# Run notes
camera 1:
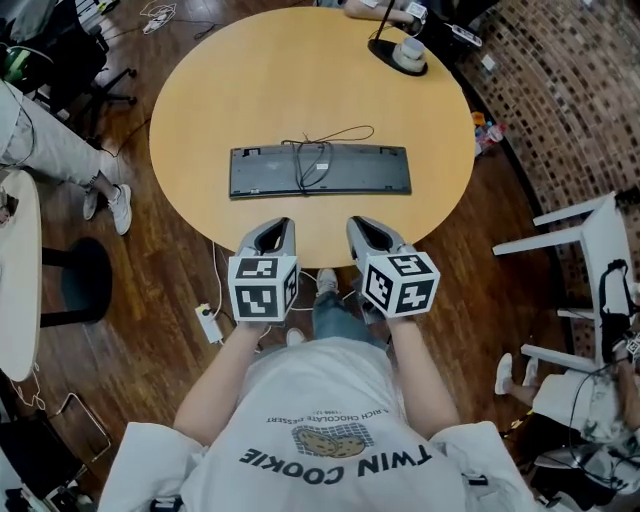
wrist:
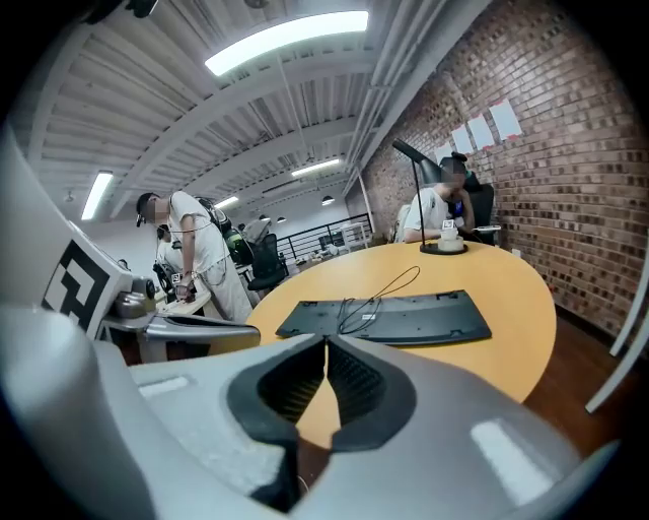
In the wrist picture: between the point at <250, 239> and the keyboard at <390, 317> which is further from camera point at <250, 239>
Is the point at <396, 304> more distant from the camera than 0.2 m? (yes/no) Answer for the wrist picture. Yes.
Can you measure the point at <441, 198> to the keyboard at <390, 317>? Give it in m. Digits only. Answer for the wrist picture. 0.992
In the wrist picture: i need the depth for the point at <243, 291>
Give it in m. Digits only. 1.285
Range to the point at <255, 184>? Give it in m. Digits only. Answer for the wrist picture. 4.573
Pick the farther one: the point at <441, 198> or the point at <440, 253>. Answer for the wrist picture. point at <441, 198>
